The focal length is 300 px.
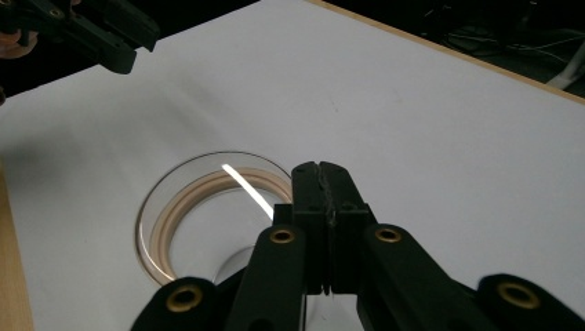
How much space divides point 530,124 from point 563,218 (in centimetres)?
10.9

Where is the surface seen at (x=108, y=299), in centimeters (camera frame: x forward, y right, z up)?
(21.9, -13.5, -9.9)

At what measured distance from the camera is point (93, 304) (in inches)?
8.57

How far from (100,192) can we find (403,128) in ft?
1.004

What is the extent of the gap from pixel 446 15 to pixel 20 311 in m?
2.000

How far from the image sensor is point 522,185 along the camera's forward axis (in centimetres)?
25.2

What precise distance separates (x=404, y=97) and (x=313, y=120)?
0.109 meters

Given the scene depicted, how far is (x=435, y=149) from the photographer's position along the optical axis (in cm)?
28.5

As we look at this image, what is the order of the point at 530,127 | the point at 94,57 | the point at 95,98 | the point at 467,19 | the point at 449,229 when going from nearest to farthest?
the point at 94,57, the point at 449,229, the point at 530,127, the point at 95,98, the point at 467,19

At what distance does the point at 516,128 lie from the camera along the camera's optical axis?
294mm

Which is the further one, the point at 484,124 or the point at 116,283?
the point at 484,124

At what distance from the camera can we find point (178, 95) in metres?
0.378

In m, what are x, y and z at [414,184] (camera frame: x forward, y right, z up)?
(0.261, 0.107, -0.017)

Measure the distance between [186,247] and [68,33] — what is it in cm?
17.2

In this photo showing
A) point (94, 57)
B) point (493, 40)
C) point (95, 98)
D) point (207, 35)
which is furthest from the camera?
point (493, 40)

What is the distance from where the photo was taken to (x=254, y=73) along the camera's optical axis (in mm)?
397

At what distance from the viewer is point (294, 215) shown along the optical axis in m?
0.078

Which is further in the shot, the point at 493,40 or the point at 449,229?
the point at 493,40

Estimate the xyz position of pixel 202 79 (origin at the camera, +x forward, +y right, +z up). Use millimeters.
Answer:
(399, -120, 114)

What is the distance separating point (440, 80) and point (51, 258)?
0.428 meters

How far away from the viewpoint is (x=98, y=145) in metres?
0.330

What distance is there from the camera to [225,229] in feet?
0.817
